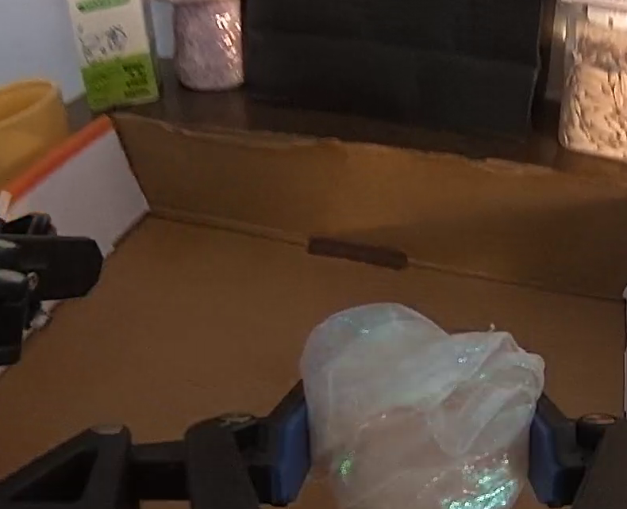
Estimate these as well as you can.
**Question:** Which is closest to the camera between the spot at pixel [64, 206] and the spot at pixel [467, 427]?
**Answer:** The spot at pixel [467, 427].

**Question:** Please tell me the depth of the spot at pixel [614, 212] as seen from the camera. (Unit: metres) A rough figure will do.
**Answer:** Around 0.25 meters.

**Question:** Say the depth of the spot at pixel [151, 132]. (Unit: metres) A rough figure will do.
**Answer:** Around 0.34 meters.

**Question:** depth from camera for the spot at pixel [232, 211]
(Unit: metres) A rough figure will do.
**Answer:** Around 0.35 meters.

